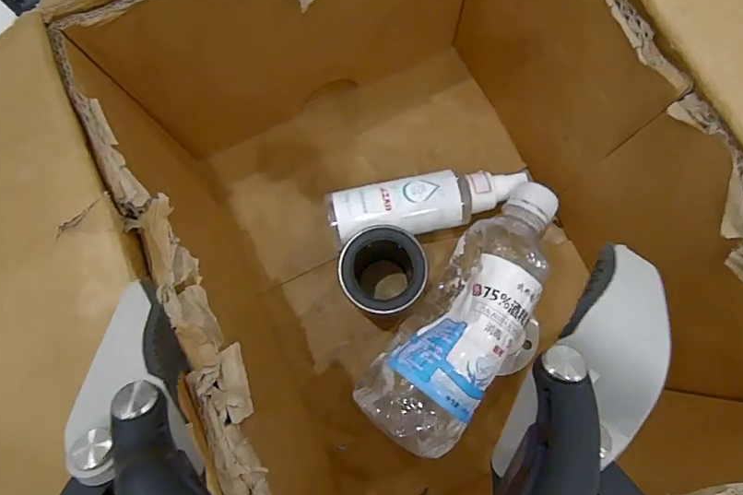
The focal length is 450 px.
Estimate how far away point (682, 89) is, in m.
0.17
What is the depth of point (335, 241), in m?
0.32
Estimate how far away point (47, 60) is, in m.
0.19
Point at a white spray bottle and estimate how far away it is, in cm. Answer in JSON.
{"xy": [400, 200], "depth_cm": 28.8}
